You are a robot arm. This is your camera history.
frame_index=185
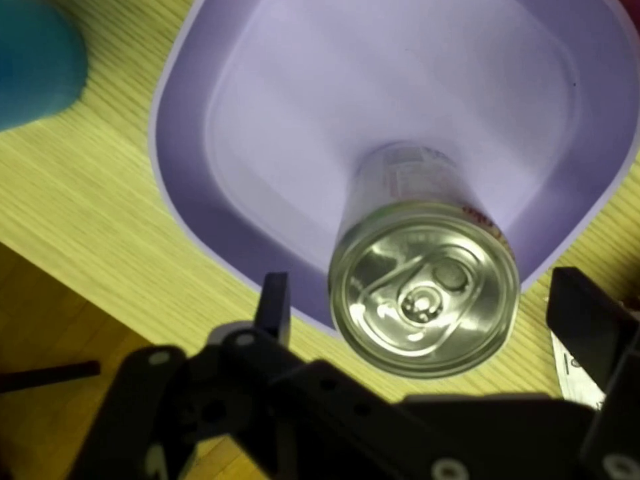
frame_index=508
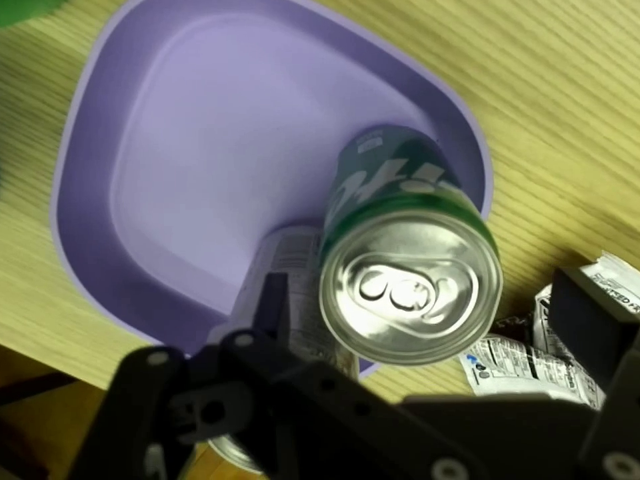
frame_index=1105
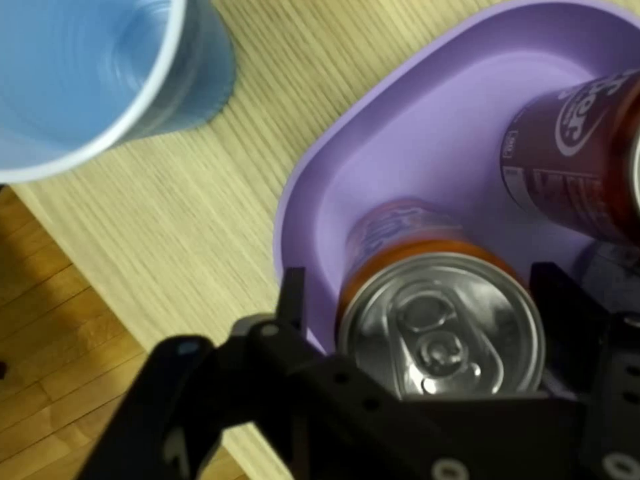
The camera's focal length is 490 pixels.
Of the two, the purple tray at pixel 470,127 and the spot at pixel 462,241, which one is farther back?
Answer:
The purple tray at pixel 470,127.
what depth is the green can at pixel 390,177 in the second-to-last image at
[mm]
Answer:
154 mm.
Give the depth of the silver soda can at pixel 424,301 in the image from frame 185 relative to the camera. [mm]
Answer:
135 mm.
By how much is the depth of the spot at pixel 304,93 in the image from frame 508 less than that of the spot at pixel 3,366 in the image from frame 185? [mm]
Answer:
1026 mm.
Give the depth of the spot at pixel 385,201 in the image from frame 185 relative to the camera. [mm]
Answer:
144 mm.
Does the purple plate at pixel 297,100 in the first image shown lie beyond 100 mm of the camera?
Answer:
Yes.
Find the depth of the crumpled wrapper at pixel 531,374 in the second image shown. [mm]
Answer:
235 mm.
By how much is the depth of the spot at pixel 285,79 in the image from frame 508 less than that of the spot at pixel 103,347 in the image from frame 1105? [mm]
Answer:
837 mm.
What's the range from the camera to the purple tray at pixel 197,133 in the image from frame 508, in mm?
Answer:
235 mm.
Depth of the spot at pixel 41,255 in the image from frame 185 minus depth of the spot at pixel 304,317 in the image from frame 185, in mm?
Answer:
42 mm.
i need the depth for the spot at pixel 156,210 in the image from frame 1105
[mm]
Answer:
237 mm.
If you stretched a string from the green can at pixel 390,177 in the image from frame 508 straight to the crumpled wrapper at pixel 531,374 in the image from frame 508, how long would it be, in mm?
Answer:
142 mm.
